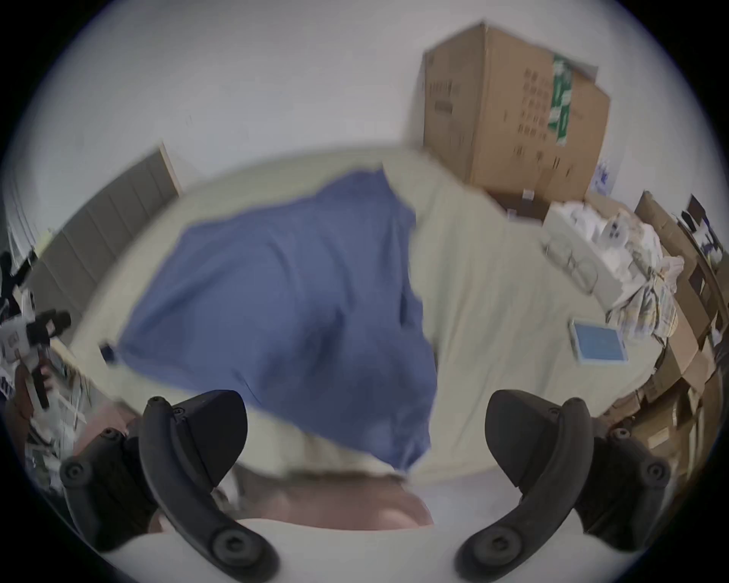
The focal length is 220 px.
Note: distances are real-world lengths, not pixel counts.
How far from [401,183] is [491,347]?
503mm

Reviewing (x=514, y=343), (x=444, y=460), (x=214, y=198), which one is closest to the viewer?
(x=444, y=460)

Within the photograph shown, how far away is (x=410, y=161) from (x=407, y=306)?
2.323 ft

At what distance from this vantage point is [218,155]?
0.882 meters

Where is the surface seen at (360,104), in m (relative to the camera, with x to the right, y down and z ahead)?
(-0.016, -0.888, 0.772)

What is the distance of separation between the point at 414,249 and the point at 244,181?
866 mm

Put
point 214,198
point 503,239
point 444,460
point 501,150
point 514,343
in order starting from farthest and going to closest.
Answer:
point 214,198
point 501,150
point 503,239
point 514,343
point 444,460

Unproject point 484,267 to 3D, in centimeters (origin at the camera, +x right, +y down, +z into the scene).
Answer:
(20.0, -4.1, 32.2)

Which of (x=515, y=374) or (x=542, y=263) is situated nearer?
(x=515, y=374)

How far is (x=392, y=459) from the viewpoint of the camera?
0.160m

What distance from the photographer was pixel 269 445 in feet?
0.590

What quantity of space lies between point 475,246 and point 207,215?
2.672ft

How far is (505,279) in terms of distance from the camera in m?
0.301

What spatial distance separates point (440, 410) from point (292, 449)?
160 mm

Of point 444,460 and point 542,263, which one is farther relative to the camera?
point 542,263

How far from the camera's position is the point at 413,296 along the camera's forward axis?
0.283m

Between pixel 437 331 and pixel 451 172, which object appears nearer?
pixel 437 331

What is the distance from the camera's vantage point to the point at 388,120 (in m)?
0.834

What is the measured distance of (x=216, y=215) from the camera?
57.6cm

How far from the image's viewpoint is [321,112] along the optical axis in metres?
0.794

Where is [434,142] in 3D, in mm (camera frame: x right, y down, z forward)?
(305, -645, 754)

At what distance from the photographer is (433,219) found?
424mm

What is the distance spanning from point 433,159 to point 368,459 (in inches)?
37.63
